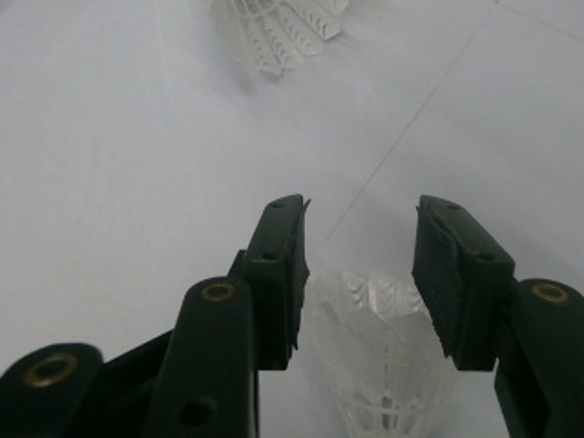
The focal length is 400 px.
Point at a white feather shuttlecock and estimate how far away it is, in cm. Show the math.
Position in the image: (274, 31)
Edge pixels: (219, 38), (331, 38)
Apparent span = 331 - 219 = 112 px
Physical span ≈ 5.7 cm
Depth = focal length · physical span / apparent span = 400 · 5.7 / 112 = 20.4 cm
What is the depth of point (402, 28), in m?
0.187
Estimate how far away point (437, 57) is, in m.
0.180
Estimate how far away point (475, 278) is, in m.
0.073
